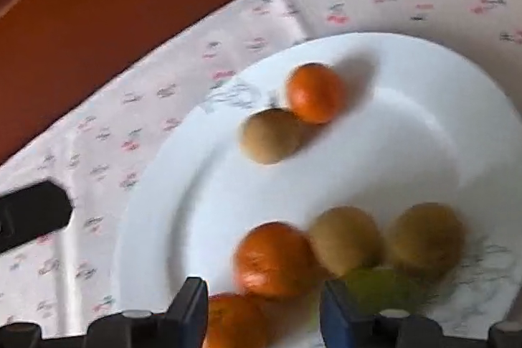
The horizontal direction the orange near column 315, row 92 must move in the image to reach the plate near column 427, row 128 is right.
Answer: to be horizontally centred in the photo, the brown fruit near column 343, row 234 moves left.
the on-screen vertical direction for getting the brown fruit near column 343, row 234 to the orange near column 315, row 92 is up
In image terms, the vertical direction the plate near column 427, row 128 must move to reach the brown fruit near column 343, row 234 is down.
